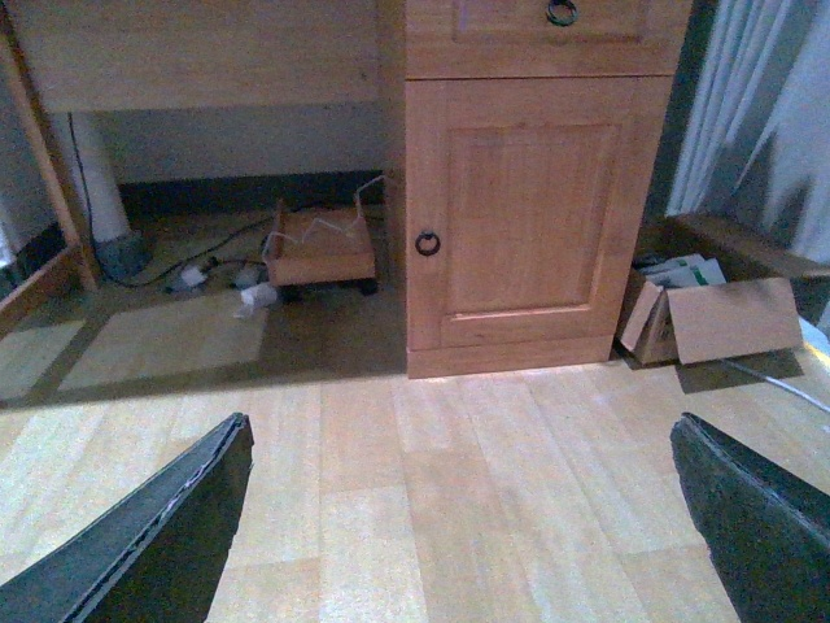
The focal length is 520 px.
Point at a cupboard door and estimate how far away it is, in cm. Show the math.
Pixel: (525, 209)
Edges: (538, 80), (539, 340)
Apparent span = sqrt((539 - 538)^2 + (340 - 80)^2) = 260 px
Real span ≈ 45.9 cm
Distance = focal length * real span / apparent span = 520 * 45.9 / 260 = 91.8 cm
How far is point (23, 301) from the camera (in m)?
1.135
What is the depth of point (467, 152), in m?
0.806
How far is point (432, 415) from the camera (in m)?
0.919
